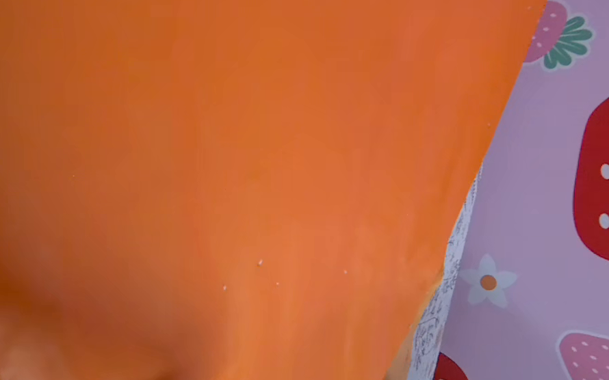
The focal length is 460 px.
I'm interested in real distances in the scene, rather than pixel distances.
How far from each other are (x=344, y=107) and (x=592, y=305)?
576mm

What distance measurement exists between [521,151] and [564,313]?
0.605 ft

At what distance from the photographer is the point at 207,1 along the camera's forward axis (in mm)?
70

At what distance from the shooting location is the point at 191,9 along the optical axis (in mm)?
68

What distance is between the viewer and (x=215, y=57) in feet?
0.246

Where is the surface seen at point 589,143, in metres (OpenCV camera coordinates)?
(0.306, -0.045, 0.584)

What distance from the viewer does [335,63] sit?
0.108 metres

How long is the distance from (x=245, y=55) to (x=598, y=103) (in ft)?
1.964

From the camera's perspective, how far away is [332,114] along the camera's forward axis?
0.370ft

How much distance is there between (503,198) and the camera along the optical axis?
62.1cm

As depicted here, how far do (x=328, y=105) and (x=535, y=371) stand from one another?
0.609 m

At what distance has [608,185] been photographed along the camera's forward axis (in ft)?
1.890

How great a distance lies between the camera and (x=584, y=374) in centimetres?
58.5

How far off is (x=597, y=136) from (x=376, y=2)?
0.552 meters

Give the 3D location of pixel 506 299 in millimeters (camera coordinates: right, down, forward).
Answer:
(244, 132, 621)

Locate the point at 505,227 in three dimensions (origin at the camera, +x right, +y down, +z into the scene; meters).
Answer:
(0.239, 0.048, 0.620)

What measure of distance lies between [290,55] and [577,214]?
0.585 metres

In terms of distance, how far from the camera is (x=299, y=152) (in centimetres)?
10.6
